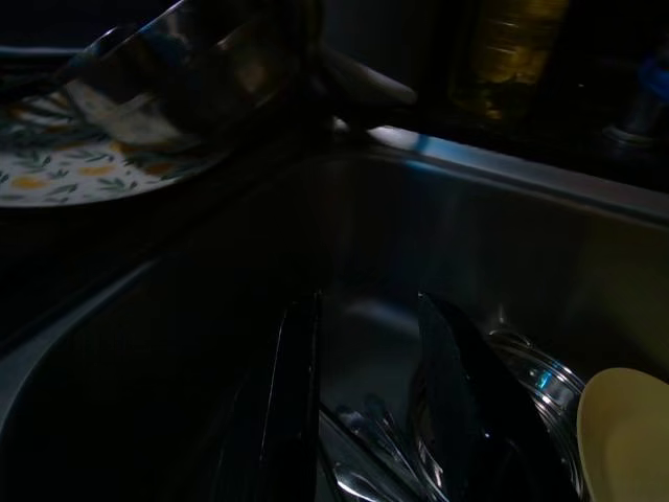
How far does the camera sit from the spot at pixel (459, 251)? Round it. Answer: 40 cm
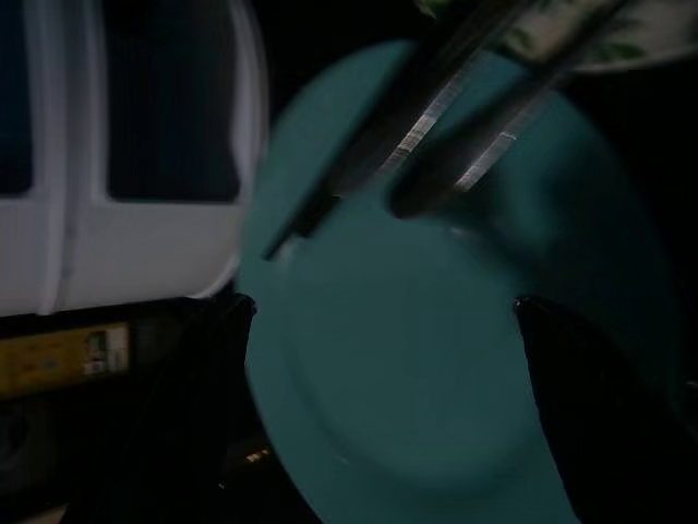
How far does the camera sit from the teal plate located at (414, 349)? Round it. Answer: 18 cm
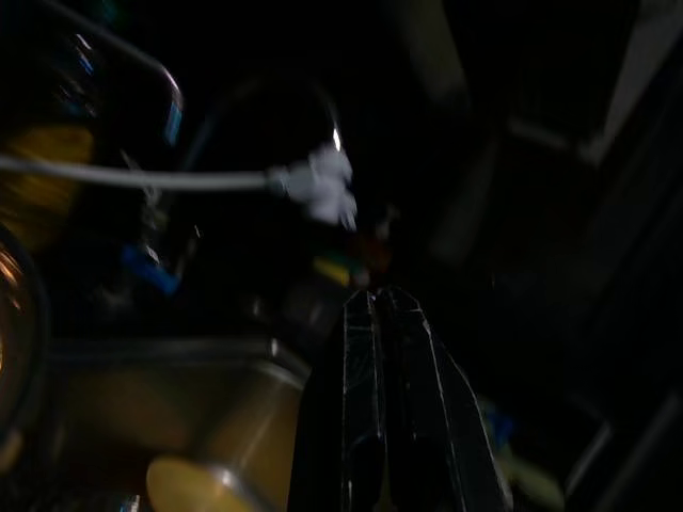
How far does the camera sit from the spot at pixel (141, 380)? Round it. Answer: 45 cm
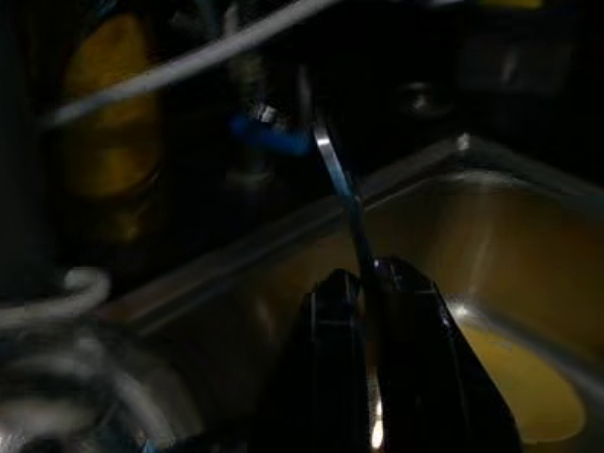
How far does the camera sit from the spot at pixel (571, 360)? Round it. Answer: 63 cm
